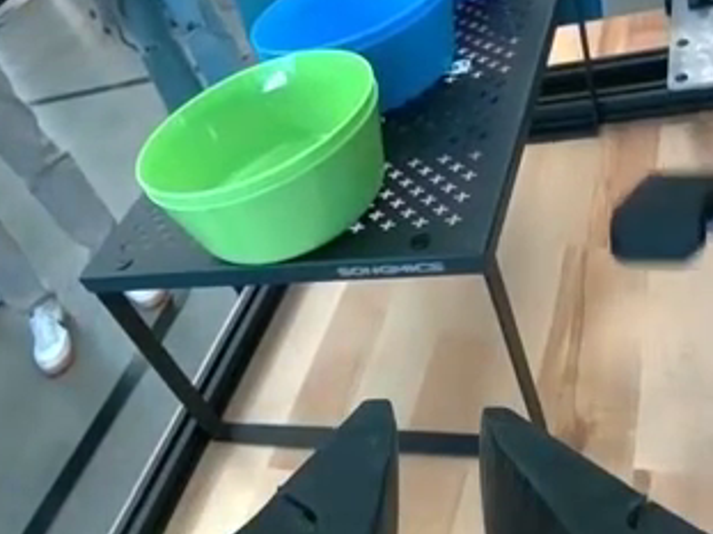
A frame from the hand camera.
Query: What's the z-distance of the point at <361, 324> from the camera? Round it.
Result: 53 cm
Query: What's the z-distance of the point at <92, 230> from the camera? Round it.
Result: 217 cm
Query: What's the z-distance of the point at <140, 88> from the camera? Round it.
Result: 352 cm
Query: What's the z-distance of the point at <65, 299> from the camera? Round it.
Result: 239 cm
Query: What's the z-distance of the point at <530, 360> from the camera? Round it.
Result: 45 cm
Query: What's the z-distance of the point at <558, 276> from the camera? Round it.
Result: 49 cm
